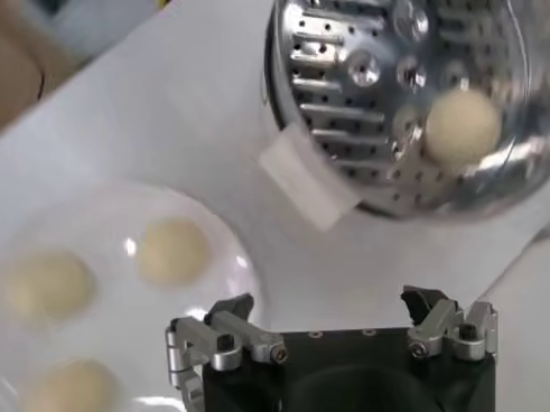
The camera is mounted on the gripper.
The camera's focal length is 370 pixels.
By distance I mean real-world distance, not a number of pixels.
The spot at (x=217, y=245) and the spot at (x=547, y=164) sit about 371 millimetres from each other.
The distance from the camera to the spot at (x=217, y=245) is 474 millimetres.
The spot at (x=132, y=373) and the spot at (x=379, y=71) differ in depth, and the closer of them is the spot at (x=379, y=71).
